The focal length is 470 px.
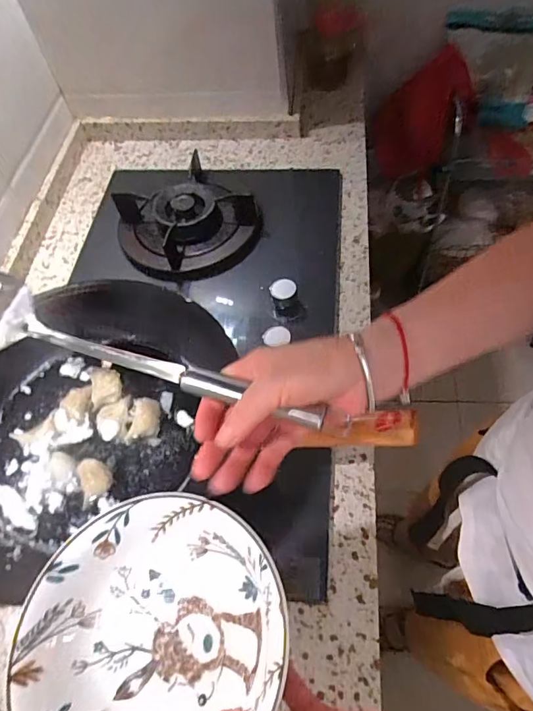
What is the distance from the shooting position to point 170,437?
1.786 ft

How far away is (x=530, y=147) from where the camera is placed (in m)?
1.08

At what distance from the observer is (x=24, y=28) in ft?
2.75

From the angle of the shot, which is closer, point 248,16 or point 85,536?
point 85,536

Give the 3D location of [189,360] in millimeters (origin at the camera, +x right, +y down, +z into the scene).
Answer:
(-94, 6, 595)

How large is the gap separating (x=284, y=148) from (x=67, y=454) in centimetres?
71.3

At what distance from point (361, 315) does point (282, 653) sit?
52.4 cm

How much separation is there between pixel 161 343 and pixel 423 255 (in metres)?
0.89

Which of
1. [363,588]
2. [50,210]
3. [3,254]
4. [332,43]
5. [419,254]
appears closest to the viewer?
[363,588]

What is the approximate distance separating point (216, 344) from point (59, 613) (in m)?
0.34

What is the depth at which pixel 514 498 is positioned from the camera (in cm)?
33.8

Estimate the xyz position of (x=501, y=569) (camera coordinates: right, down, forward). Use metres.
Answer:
(0.198, 0.180, 0.377)

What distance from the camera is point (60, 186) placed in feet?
3.05

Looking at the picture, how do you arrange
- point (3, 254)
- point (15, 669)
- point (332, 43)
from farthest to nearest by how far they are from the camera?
point (332, 43) > point (3, 254) > point (15, 669)

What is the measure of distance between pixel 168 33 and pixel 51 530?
841mm

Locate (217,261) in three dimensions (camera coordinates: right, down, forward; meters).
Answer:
(-0.079, -0.157, 0.798)

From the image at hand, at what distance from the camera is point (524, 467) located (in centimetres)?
33.2

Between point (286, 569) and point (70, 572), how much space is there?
27.3 centimetres

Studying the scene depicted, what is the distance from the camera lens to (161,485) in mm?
509

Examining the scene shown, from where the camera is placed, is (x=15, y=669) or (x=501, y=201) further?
(x=501, y=201)

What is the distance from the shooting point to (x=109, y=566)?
13.50 inches

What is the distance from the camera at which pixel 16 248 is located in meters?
0.81

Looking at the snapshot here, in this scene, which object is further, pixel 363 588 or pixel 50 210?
pixel 50 210
